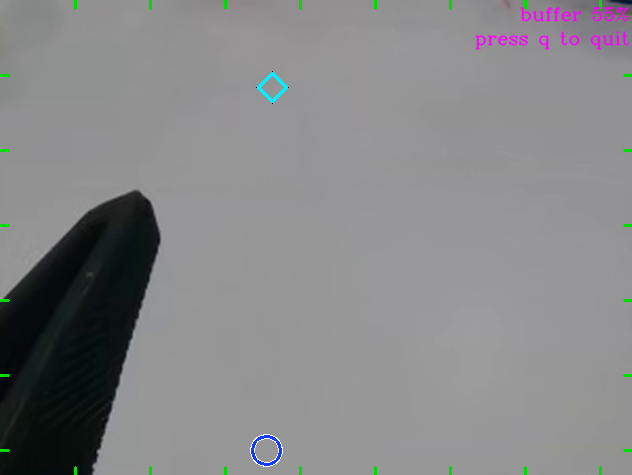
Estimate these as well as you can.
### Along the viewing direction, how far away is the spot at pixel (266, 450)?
24.4 centimetres

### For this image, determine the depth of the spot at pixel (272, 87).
42.0 centimetres

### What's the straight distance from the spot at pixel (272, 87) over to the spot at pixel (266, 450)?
24.2 centimetres

